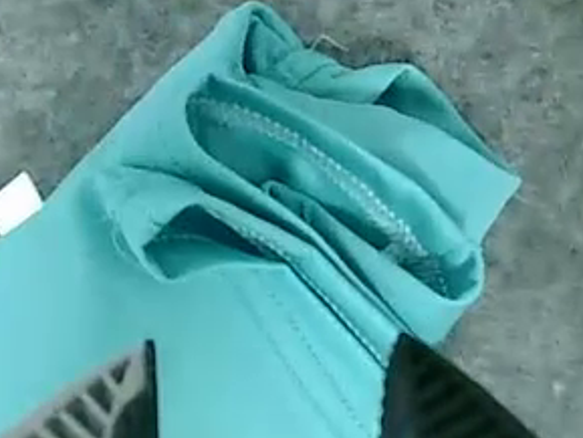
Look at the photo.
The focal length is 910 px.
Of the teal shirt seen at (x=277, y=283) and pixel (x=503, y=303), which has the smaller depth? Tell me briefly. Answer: The teal shirt seen at (x=277, y=283) is in front.
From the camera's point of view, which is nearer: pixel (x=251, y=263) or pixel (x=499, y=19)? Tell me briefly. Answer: Pixel (x=251, y=263) is closer to the camera.
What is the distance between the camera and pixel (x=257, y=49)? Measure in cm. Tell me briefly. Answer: Estimated at 22.3 cm.
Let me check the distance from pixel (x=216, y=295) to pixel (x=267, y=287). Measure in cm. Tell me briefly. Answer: I'd say 1.2 cm.
